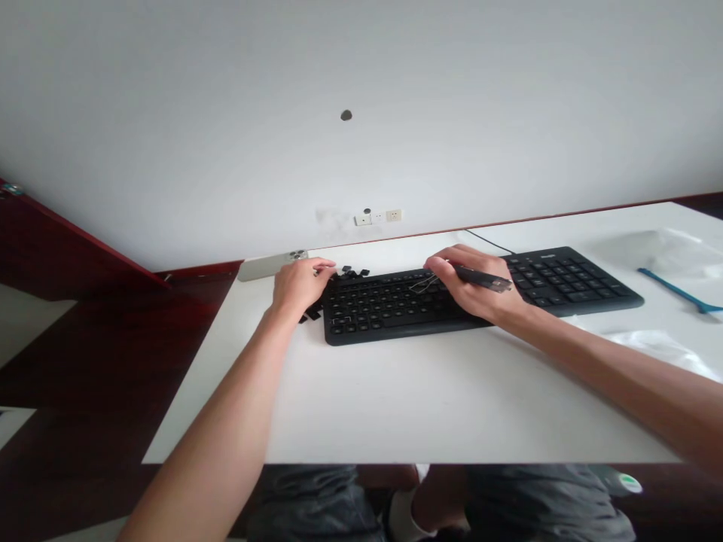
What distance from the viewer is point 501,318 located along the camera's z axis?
28.4cm

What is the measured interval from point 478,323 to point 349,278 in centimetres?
22.5

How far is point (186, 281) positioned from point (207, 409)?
1.965 metres

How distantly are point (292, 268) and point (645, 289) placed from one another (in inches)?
19.35

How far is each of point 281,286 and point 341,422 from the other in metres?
0.229

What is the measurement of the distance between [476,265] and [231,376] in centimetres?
33.1

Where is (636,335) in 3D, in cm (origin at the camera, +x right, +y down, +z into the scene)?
(32.4, 10.1, 30.4)

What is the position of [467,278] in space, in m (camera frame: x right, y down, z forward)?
(0.118, 0.011, 0.276)

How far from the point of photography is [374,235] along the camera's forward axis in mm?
1494

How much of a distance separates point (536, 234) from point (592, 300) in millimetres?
201

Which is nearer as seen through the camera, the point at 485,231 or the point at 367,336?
the point at 367,336

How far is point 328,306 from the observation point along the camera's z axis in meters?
0.387

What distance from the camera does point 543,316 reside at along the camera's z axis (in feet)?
0.907

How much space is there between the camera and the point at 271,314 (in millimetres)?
302

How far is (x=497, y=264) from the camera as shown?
0.291m

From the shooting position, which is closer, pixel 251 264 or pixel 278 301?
pixel 278 301

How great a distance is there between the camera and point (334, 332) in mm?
349

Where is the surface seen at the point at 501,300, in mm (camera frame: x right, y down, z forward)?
(157, 44, 279)

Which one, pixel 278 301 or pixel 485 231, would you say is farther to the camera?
pixel 485 231

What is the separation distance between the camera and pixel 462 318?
0.346 meters

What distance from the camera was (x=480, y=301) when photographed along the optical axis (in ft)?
0.916
